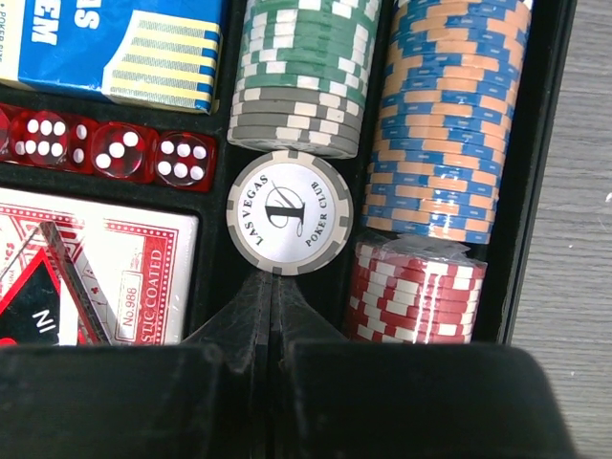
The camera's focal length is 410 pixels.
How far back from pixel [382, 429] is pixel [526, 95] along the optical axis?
around 0.100 m
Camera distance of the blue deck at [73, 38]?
around 0.118 m
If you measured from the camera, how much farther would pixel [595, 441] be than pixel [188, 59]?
around 0.058 m
